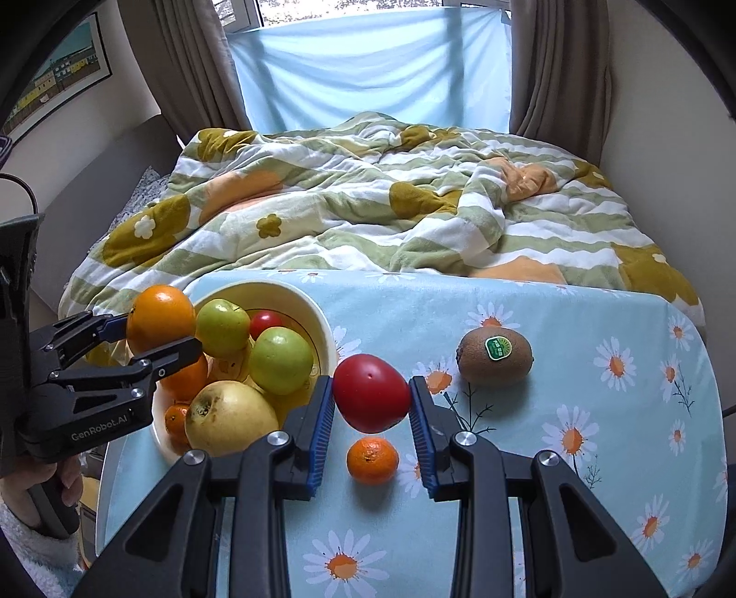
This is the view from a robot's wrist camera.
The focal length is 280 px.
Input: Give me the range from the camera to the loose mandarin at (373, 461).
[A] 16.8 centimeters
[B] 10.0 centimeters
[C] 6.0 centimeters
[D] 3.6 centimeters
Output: [A] 16.8 centimeters
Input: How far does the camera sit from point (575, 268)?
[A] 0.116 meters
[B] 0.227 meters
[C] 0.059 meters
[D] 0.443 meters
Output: [D] 0.443 meters
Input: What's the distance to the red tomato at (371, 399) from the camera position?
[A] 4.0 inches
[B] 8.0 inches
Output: [A] 4.0 inches
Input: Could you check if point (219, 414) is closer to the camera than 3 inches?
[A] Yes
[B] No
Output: [B] No
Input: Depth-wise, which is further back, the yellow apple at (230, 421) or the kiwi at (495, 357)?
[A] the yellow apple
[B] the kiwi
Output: [B] the kiwi
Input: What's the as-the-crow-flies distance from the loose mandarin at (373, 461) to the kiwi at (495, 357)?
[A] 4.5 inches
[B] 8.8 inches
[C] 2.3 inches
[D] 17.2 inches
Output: [A] 4.5 inches
